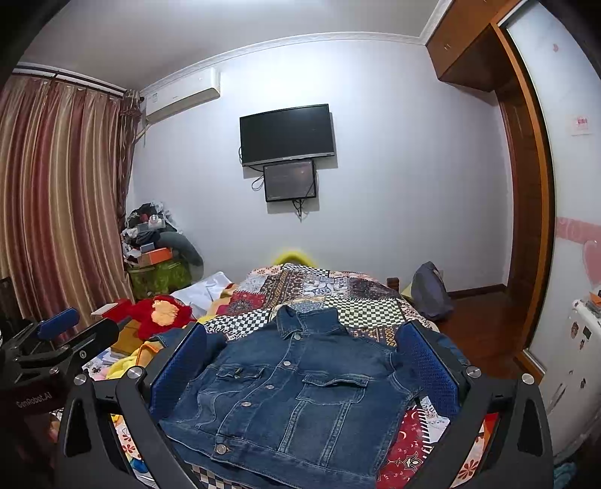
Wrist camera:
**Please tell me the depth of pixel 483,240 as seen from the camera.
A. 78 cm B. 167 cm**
B.

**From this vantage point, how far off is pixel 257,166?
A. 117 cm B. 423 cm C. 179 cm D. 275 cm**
C.

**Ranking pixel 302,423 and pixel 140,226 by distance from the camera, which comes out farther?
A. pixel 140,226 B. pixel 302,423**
A.

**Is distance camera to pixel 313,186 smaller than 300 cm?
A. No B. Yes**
B.

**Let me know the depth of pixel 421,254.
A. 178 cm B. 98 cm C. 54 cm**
A.

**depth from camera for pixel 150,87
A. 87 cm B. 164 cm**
B.

